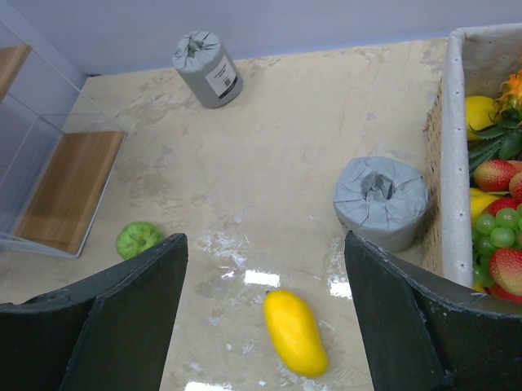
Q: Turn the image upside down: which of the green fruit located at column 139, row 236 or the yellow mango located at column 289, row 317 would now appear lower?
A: the green fruit
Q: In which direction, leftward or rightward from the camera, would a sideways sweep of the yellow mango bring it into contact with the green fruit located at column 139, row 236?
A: leftward
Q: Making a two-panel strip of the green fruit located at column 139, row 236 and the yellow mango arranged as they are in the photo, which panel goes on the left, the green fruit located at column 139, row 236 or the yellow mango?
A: the green fruit
